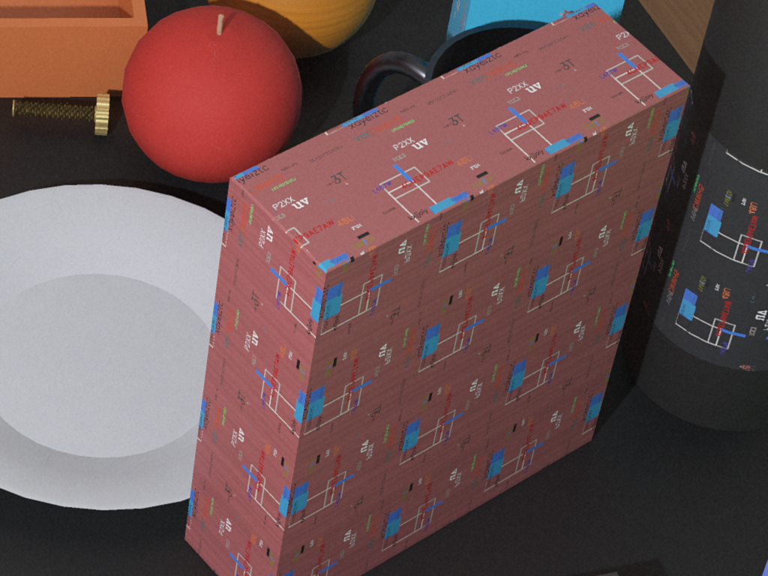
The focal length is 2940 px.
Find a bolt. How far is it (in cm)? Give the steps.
Position in the image: (69, 112)
Edge pixels: (13, 108), (108, 114)
Apparent size = sqrt((108 - 13)^2 + (114 - 108)^2) = 95 px
True size ≈ 4.4 cm
Distance = focal length * true size / apparent size = 2940 * 4.4 / 95 = 136.2 cm
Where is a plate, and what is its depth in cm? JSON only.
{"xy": [103, 343], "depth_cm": 126.0}
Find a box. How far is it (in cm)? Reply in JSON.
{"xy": [427, 301], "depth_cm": 108.2}
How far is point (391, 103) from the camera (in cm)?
108.1
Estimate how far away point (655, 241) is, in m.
1.244
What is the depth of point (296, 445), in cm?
108.9
